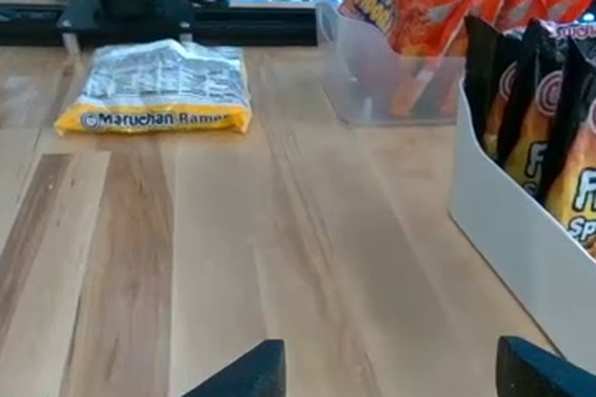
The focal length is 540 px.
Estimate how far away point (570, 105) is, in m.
0.246
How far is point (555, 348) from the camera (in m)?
0.262
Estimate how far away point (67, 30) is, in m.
0.495
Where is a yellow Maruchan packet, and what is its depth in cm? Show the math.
Location: (164, 85)
Edge pixels: (82, 87), (245, 85)
Apparent span = sqrt((245 - 82)^2 + (87 - 85)^2) = 163 px
Actual span ≈ 11.9 cm
Depth = focal length * actual span / apparent span = 540 * 11.9 / 163 = 39.4 cm
